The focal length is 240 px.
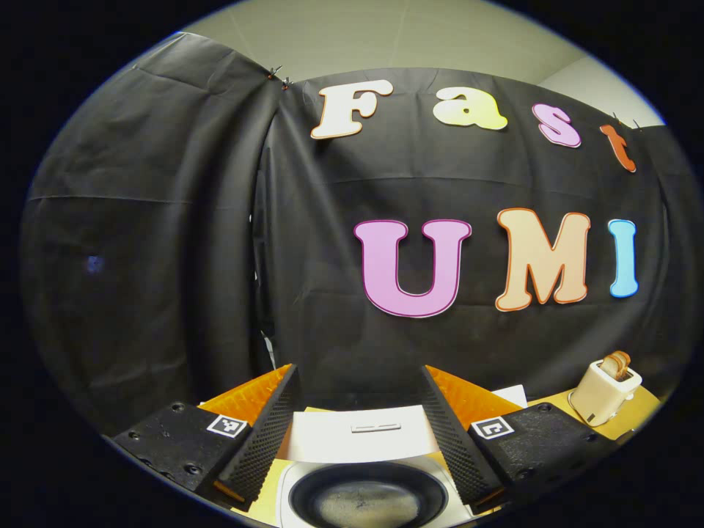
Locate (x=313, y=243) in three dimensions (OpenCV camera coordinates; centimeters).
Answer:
(-10.2, -6.3, 61.1)

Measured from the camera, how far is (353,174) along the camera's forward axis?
59.5 centimetres

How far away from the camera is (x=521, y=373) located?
0.476 meters

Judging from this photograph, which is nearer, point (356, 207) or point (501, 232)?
point (501, 232)

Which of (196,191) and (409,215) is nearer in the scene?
(196,191)

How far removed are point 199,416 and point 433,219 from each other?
0.576 m

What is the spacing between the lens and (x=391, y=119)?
0.548m

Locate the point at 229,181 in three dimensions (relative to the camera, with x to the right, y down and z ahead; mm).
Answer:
(-316, -241, 510)

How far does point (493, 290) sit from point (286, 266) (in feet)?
1.738

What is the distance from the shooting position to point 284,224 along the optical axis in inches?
23.62

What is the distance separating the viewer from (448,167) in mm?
507

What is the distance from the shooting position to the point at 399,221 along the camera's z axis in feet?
1.865

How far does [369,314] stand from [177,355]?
0.476 m

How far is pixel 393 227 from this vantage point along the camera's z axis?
572 millimetres

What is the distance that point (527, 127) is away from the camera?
16.13 inches

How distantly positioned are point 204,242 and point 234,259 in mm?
95

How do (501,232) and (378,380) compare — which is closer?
(501,232)

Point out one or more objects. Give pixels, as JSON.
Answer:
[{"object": "white rice cooker", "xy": [303, 507]}, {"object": "chopstick holder", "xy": [603, 392]}, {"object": "dark inner pot", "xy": [367, 503]}]
